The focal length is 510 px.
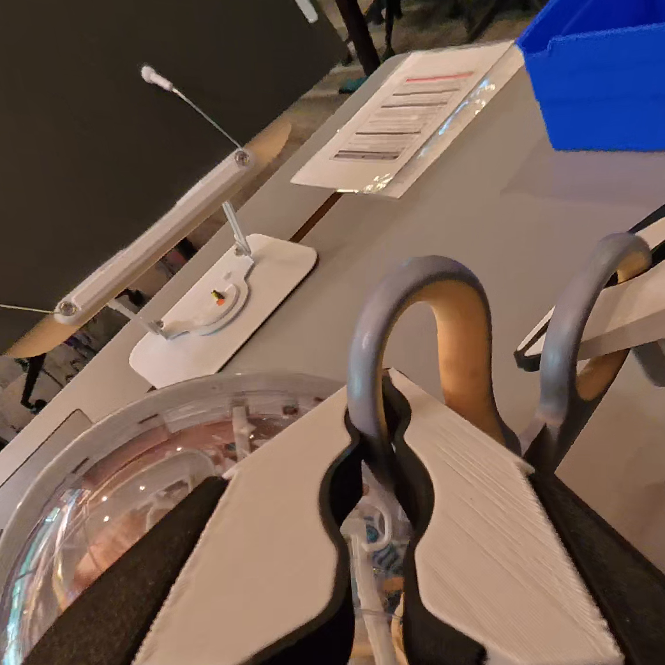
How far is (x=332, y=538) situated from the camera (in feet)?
0.254

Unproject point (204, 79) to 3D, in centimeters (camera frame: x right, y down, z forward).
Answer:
(-9.9, -19.4, 48.0)

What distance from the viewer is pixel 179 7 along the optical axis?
47.4cm

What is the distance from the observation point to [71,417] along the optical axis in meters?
0.626

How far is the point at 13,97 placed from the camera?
0.446 metres

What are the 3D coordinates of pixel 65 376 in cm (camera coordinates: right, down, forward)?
(-114.0, 23.8, 234.9)

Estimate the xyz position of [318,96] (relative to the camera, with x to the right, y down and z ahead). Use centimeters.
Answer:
(-4.7, -120.1, 311.6)

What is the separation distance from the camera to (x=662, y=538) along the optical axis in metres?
0.241

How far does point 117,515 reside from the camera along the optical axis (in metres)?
0.167

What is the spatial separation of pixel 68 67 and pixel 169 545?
0.468 meters

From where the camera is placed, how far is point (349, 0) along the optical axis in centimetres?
250.7

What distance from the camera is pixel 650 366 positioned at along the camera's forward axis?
0.189 m

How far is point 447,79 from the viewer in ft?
2.397
